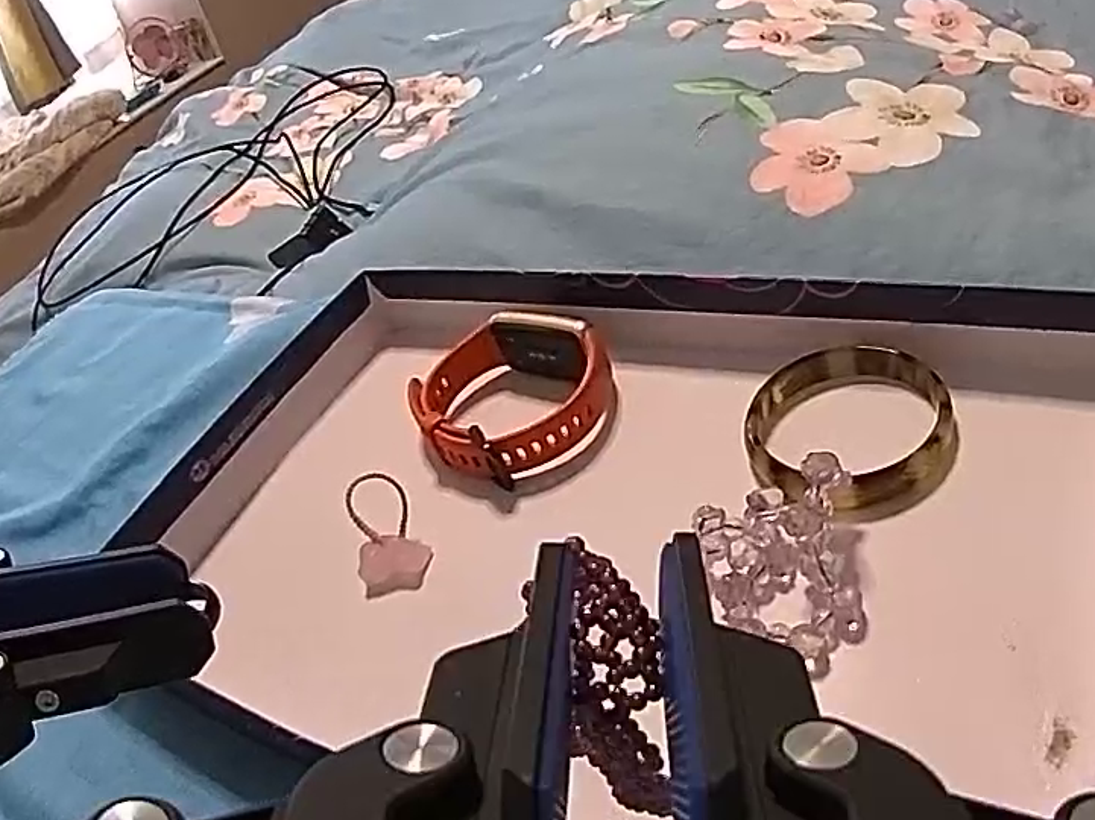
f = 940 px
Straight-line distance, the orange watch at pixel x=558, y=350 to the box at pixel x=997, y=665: 7 inches.
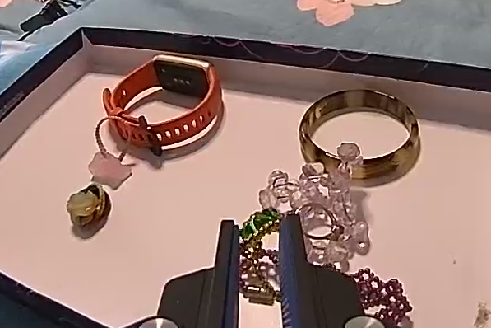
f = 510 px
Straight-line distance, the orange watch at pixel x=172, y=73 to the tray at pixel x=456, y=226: 7 inches.
